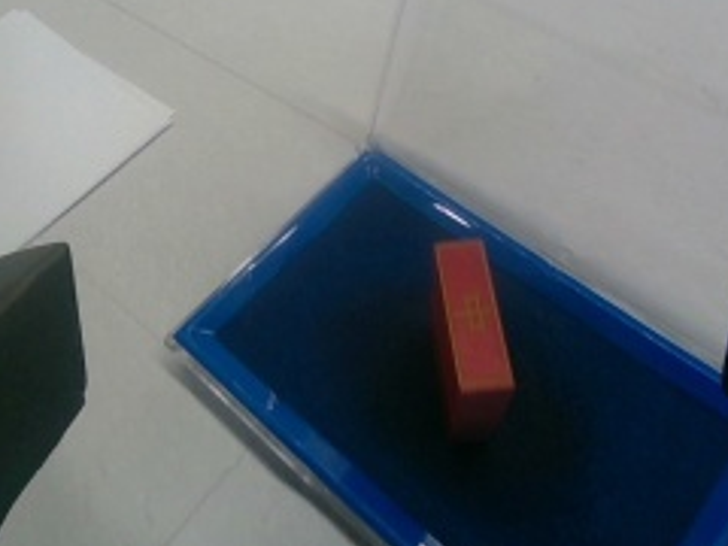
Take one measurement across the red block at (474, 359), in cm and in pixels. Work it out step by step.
Physical size ≈ 4.3 cm
Edges: (462, 241), (483, 434)
Size in pixels = √((483 − 462)² + (434 − 241)²) = 194 px
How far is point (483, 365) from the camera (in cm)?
12.5
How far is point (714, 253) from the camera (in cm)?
19.3
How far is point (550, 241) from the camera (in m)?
0.201
